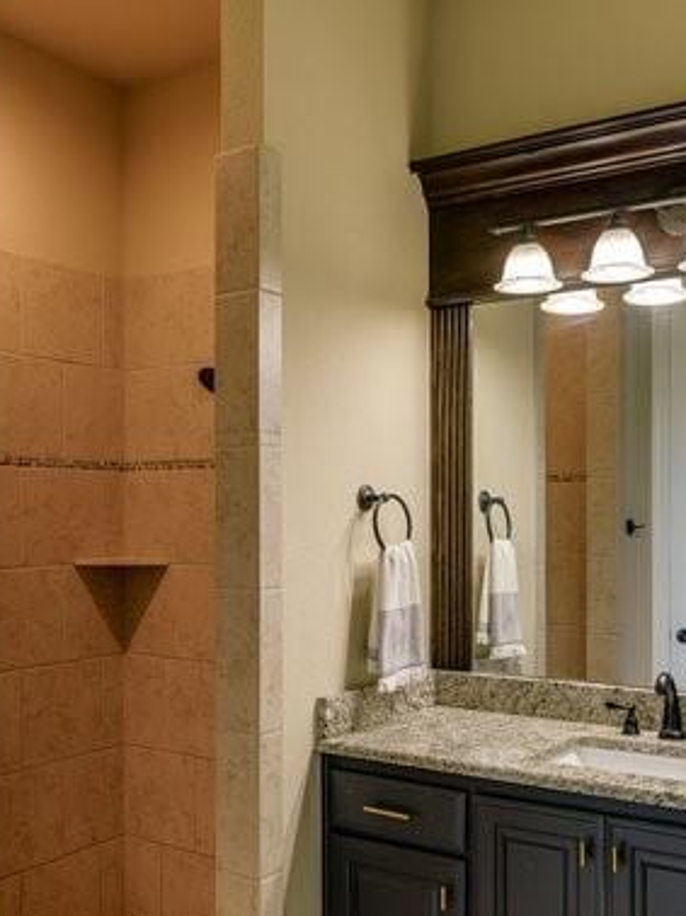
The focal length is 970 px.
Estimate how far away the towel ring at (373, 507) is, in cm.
257.3
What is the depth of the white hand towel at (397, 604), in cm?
251.2
